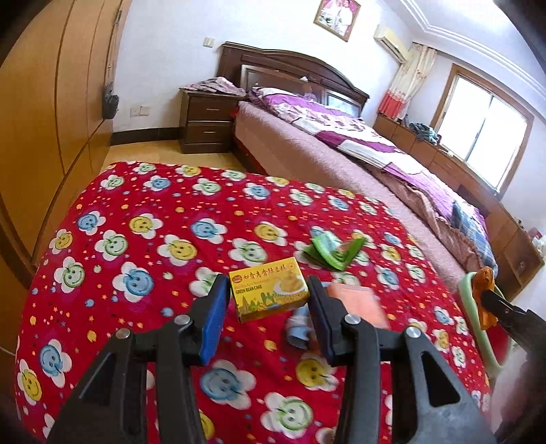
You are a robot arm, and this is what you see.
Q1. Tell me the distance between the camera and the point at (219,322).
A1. About 0.088 m.

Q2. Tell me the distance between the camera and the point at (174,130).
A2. About 1.614 m.

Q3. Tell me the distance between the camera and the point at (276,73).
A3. About 1.608 m.

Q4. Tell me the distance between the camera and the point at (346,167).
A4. About 0.876 m.

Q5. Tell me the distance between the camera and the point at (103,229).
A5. About 0.178 m.

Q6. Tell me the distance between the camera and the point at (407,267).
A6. About 0.269 m.

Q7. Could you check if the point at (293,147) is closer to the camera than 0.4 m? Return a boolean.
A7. False

